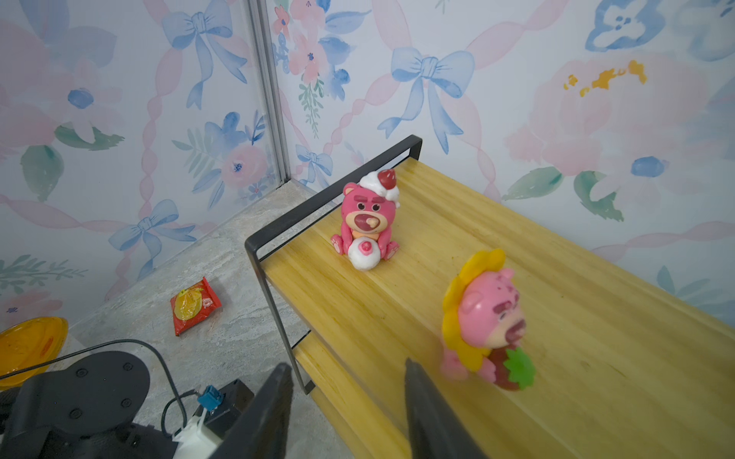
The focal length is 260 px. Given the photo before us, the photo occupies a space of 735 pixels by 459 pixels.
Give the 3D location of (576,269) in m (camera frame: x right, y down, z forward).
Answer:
(0.177, 0.029, 0.199)

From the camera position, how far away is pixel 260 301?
1.806 ft

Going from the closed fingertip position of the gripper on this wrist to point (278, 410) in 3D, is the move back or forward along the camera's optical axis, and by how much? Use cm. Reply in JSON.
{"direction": "back", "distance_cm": 1.8}

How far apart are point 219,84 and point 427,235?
0.60m

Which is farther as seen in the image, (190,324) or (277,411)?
(190,324)

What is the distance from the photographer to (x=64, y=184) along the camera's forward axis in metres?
0.45

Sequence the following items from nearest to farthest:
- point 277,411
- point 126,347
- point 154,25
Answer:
point 277,411, point 154,25, point 126,347

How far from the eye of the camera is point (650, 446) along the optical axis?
130 mm

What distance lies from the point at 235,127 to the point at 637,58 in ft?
2.36

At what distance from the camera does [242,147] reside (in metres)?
0.70

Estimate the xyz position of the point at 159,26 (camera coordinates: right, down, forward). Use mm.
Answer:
(-334, -338, 459)

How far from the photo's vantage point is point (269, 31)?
1.953ft

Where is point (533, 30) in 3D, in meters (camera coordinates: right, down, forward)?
(0.239, -0.240, 0.332)

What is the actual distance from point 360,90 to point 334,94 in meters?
0.07

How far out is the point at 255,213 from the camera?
2.366 feet

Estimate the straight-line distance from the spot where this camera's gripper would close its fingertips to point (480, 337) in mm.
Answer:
69

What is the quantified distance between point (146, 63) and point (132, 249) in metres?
0.37

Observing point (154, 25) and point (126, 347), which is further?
point (126, 347)

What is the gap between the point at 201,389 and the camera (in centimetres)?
44.2

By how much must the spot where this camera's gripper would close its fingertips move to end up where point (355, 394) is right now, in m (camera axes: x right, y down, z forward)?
(0.009, 0.124, 0.195)

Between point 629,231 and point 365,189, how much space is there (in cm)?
45.6

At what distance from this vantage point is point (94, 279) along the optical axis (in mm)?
551

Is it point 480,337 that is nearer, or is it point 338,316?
point 480,337

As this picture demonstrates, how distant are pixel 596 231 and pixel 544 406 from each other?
0.40 m

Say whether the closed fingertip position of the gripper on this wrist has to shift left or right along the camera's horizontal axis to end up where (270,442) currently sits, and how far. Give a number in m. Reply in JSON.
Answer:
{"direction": "left", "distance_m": 0.020}

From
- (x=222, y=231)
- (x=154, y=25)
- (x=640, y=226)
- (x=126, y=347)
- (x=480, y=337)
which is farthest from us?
(x=222, y=231)

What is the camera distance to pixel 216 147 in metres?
0.65
